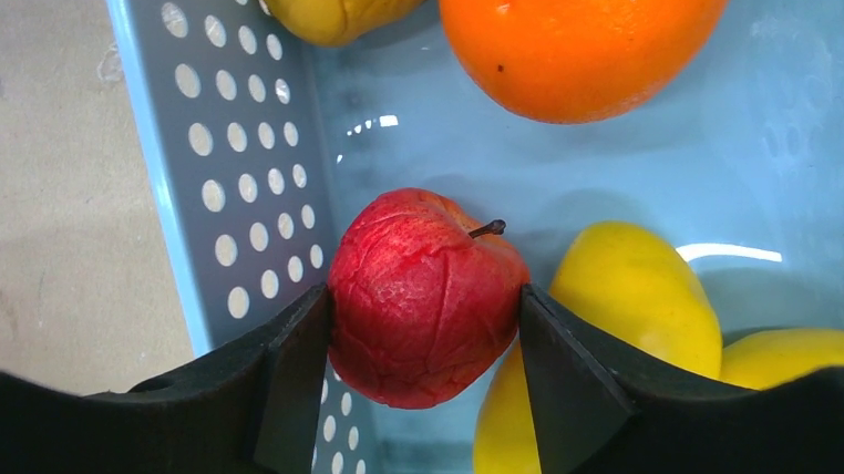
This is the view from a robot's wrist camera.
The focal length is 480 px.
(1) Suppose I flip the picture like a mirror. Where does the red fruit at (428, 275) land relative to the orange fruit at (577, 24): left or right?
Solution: right
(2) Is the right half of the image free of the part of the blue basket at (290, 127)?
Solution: yes
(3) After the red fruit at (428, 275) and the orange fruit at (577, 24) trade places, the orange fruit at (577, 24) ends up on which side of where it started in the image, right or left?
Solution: left
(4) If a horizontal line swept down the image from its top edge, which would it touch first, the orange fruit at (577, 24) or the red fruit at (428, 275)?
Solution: the orange fruit
